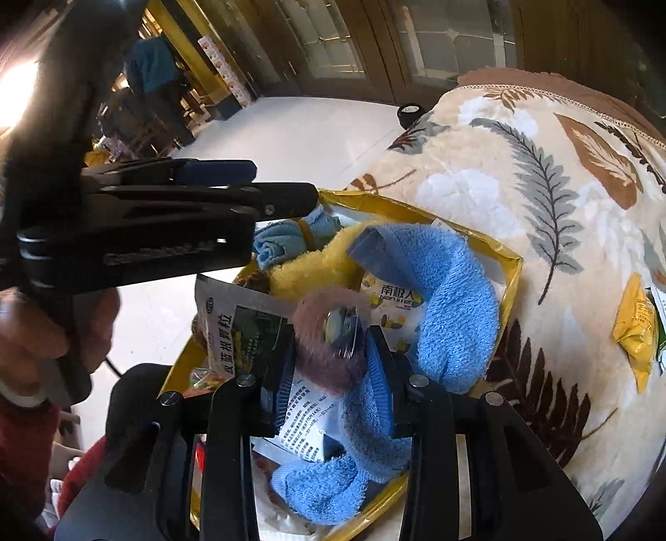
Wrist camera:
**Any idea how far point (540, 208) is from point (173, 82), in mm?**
2841 mm

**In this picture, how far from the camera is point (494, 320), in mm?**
107 mm

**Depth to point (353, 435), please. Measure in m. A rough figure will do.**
0.10 m

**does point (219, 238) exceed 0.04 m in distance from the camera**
Yep

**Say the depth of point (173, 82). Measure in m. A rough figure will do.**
1.61 m

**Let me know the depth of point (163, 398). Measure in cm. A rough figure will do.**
6 cm

